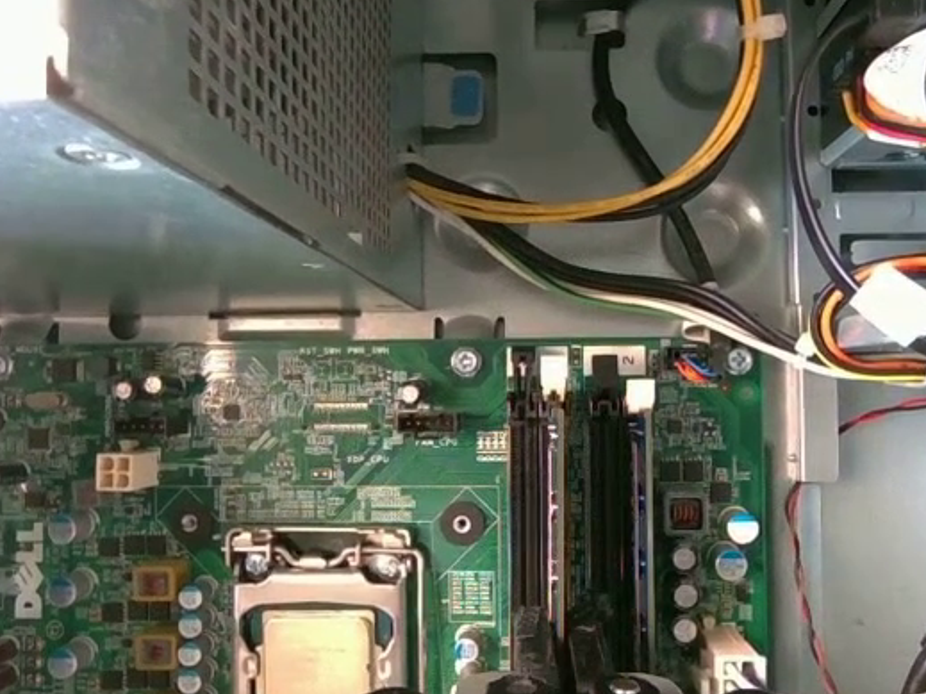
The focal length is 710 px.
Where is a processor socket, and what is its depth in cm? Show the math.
Pixel: (314, 655)
Edge pixels: (259, 671), (372, 671)
Apparent span = 372 − 259 = 113 px
Real span ≈ 3.0 cm
Depth = focal length × real span / apparent span = 710 × 3.0 / 113 = 18.8 cm
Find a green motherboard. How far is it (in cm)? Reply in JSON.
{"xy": [341, 461], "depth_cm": 19.2}
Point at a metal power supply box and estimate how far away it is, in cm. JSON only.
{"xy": [214, 120], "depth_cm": 7.6}
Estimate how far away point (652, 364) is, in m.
0.189
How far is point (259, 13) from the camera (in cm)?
8.8
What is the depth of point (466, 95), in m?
0.204
